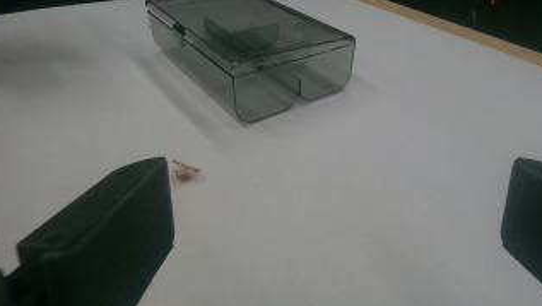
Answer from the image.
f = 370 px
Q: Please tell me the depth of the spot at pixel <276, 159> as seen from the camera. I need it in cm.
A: 26.2 centimeters
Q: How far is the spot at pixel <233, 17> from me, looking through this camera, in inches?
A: 13.6 inches
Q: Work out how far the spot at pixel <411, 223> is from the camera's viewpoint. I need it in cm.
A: 21.5 centimeters
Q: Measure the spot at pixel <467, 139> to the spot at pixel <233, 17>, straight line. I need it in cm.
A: 23.0 centimeters
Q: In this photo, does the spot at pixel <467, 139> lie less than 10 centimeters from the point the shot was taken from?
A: no
